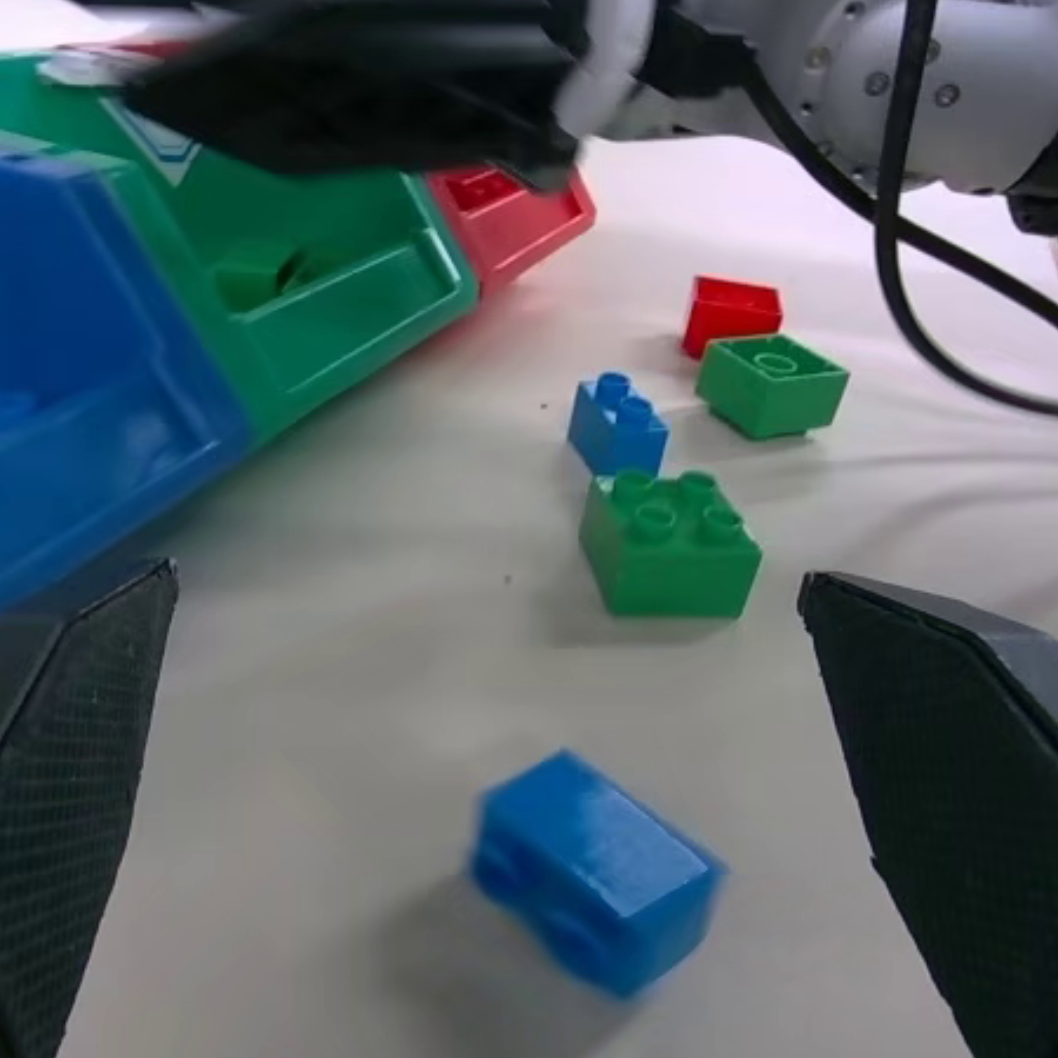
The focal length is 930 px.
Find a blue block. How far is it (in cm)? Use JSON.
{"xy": [596, 871], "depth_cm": 13.7}
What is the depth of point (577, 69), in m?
0.190
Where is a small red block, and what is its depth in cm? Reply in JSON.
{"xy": [734, 313], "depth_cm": 33.3}
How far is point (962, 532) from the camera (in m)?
0.254
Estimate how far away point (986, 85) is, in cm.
21.0
